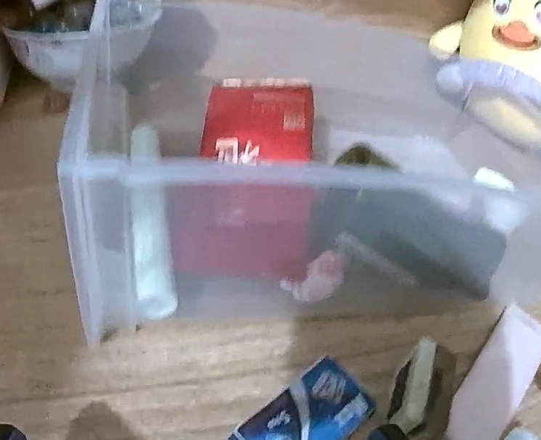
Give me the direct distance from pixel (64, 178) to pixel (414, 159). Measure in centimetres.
About 25.8 cm, straight-line.
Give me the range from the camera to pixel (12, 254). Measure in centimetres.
About 16.6 cm.
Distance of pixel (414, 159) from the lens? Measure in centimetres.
It's 30.3 cm away.
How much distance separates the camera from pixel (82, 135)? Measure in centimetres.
It's about 10.5 cm away.
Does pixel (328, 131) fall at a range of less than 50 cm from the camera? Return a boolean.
true
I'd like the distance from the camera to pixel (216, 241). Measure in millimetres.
About 127 mm from the camera.
